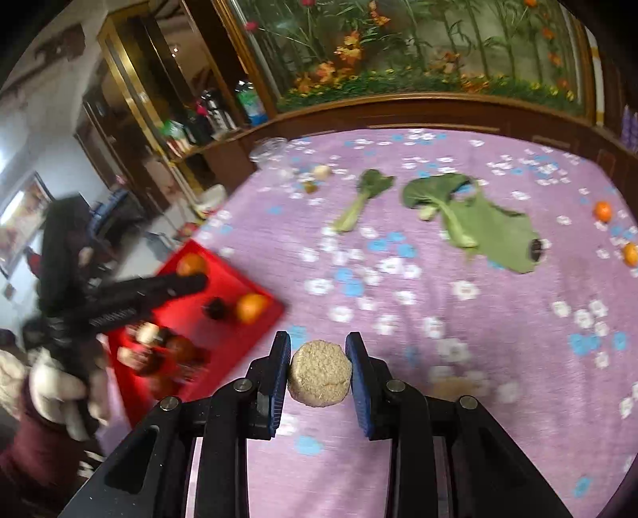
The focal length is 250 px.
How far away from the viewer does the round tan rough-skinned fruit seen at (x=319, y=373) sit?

9.6 centimeters

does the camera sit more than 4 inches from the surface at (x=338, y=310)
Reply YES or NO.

YES

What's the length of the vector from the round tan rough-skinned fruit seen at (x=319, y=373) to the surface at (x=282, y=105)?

154.3 centimeters

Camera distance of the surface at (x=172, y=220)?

268.0 centimeters

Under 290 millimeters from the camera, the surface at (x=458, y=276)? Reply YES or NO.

YES

